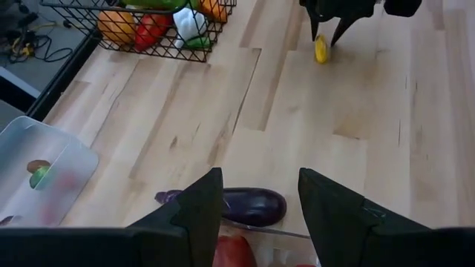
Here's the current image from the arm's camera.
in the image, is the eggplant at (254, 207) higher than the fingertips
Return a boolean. False.
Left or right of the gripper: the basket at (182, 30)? Left.
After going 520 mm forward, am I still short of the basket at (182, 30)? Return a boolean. False
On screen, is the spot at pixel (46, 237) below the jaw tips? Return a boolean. True.
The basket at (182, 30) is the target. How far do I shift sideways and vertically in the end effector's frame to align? Left 11.2 cm, up 8.7 cm.
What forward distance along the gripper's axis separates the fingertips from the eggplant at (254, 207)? 11.8 cm.
